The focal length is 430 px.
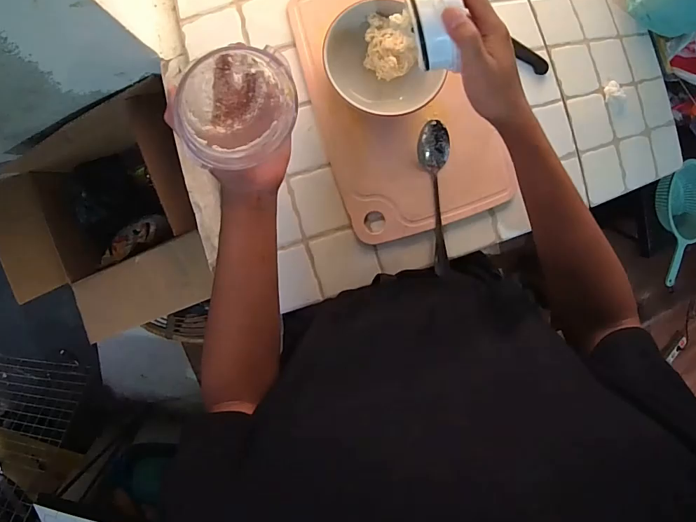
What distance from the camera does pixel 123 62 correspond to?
0.489 meters

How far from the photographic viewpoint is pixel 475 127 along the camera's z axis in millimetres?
524

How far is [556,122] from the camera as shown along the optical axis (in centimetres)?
55.2

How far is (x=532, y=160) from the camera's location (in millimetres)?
360

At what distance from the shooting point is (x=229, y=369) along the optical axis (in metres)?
0.393

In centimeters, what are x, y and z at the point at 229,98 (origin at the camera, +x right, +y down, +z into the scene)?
(-11.4, -15.4, 38.2)

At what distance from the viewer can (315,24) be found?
49.0 cm

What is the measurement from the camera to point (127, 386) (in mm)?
1496

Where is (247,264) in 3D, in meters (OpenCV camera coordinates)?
(-0.096, 0.005, 0.405)

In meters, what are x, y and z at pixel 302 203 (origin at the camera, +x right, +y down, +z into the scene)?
(-0.057, -0.072, 0.537)

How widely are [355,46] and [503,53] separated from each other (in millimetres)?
215

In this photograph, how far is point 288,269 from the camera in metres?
0.554

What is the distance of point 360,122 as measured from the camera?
1.711ft

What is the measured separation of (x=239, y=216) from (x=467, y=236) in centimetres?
32.0
